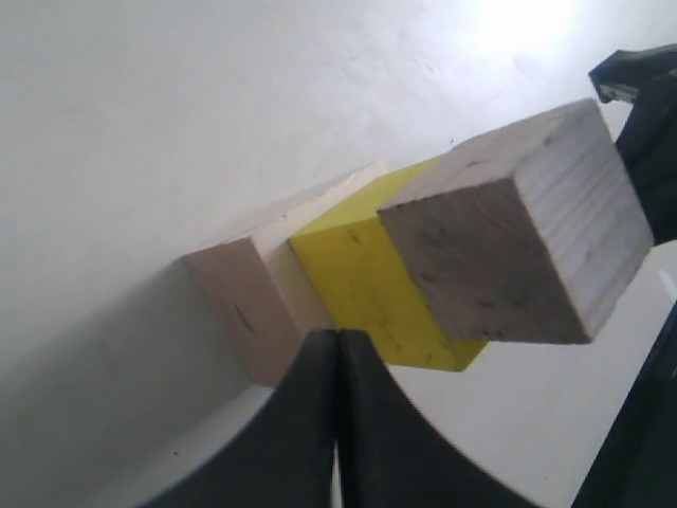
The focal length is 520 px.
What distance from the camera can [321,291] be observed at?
0.213 metres

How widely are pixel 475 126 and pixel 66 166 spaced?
294 millimetres

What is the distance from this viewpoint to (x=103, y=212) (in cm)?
24.9

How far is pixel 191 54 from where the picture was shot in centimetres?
28.5

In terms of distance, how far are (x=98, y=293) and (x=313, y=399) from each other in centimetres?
19.0

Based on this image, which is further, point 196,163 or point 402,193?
point 196,163

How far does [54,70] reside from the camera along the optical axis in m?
0.246

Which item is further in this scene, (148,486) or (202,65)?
(202,65)

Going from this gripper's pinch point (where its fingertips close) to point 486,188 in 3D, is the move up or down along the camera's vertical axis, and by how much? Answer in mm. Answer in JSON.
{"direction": "up", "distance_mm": 42}

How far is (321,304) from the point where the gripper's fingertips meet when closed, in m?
0.096

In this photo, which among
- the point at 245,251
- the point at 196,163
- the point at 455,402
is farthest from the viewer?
the point at 455,402

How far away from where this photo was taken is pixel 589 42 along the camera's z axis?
0.529 metres

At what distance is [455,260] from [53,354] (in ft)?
0.599

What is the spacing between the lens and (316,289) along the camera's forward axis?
214mm

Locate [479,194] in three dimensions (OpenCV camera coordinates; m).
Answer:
(0.036, -0.009, 0.132)

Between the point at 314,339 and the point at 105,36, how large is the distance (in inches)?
8.73

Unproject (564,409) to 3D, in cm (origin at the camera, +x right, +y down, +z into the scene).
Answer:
(18.6, 14.6, 42.9)

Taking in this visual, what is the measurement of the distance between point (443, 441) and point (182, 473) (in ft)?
0.714

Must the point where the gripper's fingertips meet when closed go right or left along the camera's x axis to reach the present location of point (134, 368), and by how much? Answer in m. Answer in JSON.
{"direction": "left", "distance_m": 0.097}

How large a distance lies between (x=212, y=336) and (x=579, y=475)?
0.338 meters

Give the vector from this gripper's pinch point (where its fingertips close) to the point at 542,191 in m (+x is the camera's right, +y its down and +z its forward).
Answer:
(0.048, -0.041, 0.008)

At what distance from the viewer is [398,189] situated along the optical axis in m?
0.183

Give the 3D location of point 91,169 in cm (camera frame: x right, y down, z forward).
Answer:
(-11.6, -2.9, 24.9)

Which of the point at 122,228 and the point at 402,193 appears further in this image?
the point at 122,228

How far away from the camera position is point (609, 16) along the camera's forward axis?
22.11 inches

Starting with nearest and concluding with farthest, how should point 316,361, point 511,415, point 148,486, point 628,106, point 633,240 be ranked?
point 316,361 → point 633,240 → point 148,486 → point 511,415 → point 628,106

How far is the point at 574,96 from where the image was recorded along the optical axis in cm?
50.0
